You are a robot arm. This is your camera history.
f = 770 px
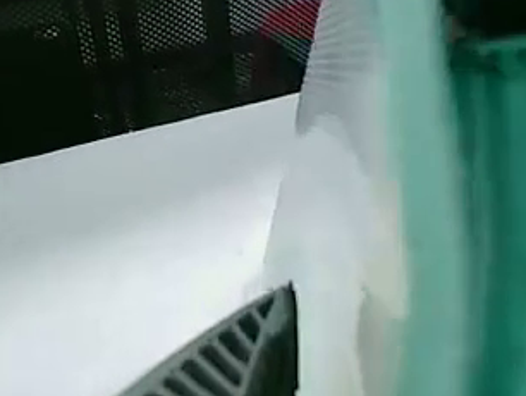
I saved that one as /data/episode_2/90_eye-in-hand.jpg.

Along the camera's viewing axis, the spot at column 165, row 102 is 581 mm out.
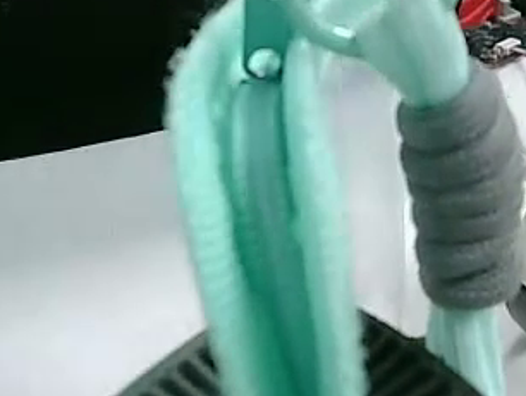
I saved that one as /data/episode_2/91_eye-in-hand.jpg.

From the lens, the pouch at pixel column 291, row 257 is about 96 mm away.
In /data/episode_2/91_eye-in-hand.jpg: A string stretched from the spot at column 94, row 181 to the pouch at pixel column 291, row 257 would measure 337 mm.
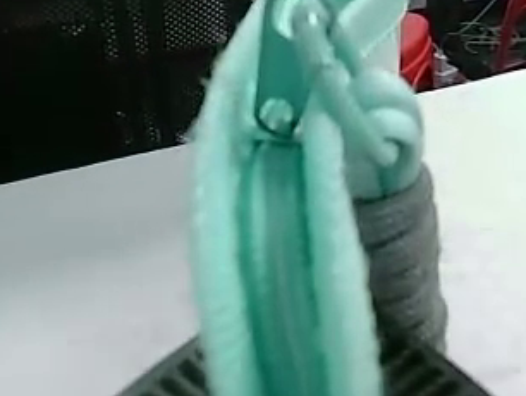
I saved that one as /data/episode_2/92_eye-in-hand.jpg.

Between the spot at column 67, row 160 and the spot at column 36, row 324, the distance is 230 mm.
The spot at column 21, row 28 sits 529 mm from the camera.
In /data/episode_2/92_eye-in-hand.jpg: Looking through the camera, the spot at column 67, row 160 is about 602 mm away.
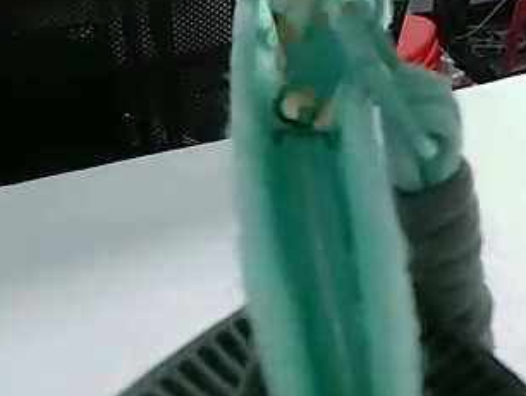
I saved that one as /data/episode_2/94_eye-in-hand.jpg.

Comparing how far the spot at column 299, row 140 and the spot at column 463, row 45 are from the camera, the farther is the spot at column 463, row 45.
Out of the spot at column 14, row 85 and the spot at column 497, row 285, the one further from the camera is the spot at column 14, row 85.
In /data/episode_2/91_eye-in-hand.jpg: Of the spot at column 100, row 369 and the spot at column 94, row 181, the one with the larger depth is the spot at column 94, row 181.
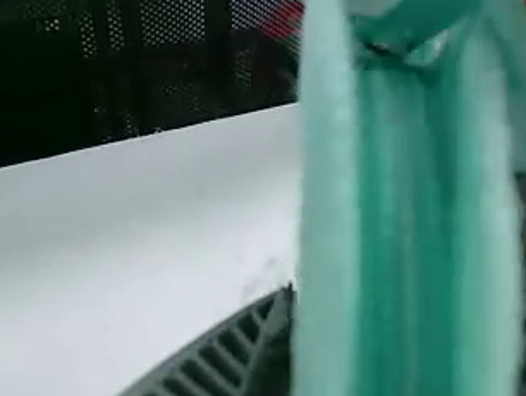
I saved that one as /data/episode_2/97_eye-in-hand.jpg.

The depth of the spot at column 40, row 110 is 576 mm.
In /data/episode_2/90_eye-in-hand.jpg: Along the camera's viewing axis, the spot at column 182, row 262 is 387 mm out.
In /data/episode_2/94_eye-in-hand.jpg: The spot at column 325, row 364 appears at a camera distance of 106 mm.
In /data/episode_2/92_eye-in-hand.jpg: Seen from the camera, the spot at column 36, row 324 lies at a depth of 394 mm.
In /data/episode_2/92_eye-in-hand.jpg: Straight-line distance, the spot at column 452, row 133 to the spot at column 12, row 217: 302 mm.
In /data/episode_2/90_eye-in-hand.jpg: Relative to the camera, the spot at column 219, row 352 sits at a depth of 109 mm.
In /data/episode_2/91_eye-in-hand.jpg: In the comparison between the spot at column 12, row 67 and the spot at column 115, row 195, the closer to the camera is the spot at column 115, row 195.
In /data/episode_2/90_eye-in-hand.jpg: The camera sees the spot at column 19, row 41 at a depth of 525 mm.
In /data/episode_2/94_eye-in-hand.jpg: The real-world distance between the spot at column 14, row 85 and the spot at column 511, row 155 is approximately 350 mm.
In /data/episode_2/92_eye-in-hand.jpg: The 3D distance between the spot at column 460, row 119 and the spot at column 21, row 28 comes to 315 mm.
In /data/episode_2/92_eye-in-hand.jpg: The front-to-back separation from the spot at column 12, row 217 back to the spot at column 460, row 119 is 103 mm.
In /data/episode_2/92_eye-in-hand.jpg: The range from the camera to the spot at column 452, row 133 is 558 mm.
